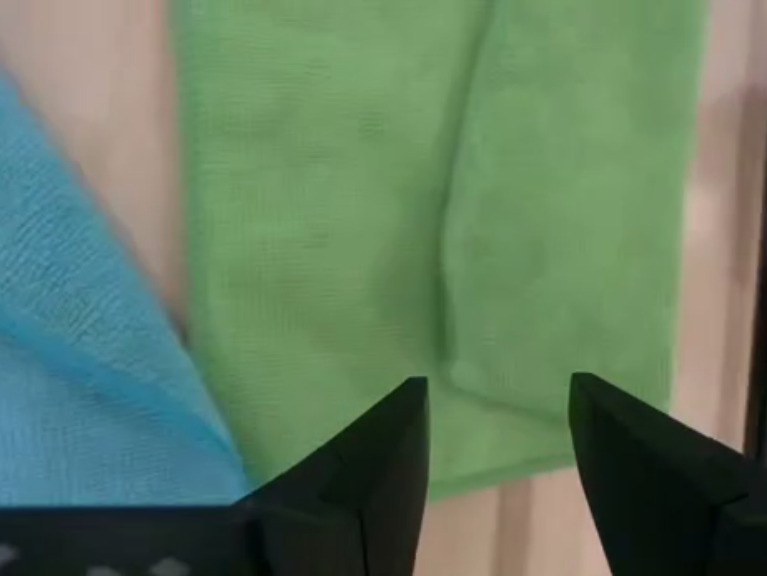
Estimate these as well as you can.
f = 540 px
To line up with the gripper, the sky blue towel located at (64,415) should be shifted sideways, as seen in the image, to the right.
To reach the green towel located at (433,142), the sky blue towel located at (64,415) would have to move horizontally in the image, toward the right.
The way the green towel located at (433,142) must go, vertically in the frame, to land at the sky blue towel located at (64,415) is down.
